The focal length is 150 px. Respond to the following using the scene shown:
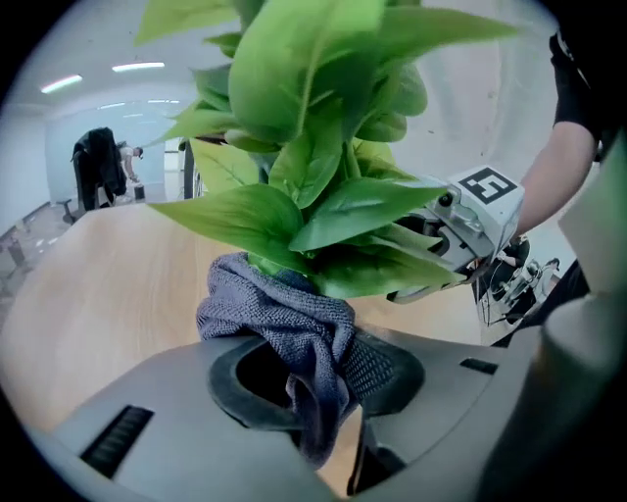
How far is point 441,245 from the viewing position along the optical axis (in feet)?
0.402

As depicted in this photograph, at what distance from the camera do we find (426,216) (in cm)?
14.5

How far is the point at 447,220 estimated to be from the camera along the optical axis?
133 mm

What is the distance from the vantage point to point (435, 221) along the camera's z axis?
0.459ft

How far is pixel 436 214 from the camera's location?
0.142m

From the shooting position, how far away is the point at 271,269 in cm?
9.8

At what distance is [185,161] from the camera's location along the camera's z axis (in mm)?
412
